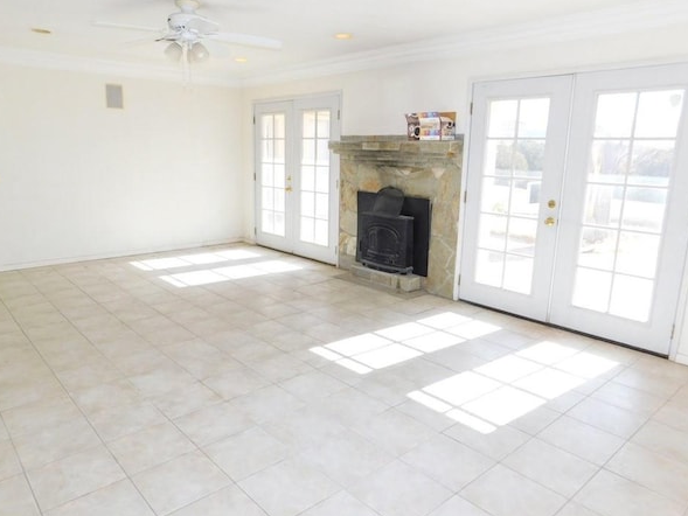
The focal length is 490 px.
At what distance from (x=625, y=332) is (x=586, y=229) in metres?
0.83

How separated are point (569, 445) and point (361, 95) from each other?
411 cm

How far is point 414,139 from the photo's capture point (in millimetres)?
4730

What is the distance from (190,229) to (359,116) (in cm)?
309

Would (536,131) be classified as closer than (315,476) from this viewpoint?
No

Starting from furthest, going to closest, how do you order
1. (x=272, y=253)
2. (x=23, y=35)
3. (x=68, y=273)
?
(x=272, y=253), (x=68, y=273), (x=23, y=35)

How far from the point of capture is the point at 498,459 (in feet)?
7.80

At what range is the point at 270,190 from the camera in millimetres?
6977

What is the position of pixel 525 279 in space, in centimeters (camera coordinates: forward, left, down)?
(430, -159, 19)

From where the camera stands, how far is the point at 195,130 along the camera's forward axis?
22.3ft

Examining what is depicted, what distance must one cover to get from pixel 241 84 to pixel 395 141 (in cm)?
330

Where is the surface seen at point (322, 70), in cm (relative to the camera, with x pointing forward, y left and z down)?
(572, 25, -220)

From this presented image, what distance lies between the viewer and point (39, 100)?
5.49 meters

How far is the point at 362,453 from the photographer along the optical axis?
2.40 metres

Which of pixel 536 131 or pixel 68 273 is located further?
pixel 68 273

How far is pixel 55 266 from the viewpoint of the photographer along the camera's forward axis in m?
5.82

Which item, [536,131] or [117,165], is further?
[117,165]

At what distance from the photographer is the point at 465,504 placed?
2.07m

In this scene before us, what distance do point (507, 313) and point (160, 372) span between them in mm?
2988

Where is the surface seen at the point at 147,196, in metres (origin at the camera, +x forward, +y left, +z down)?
(6.51, 2.63, -0.82)

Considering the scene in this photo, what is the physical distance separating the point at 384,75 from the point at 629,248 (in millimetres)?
2906

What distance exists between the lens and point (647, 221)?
3.55m

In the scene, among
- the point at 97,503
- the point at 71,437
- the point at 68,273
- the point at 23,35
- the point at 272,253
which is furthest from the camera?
the point at 272,253
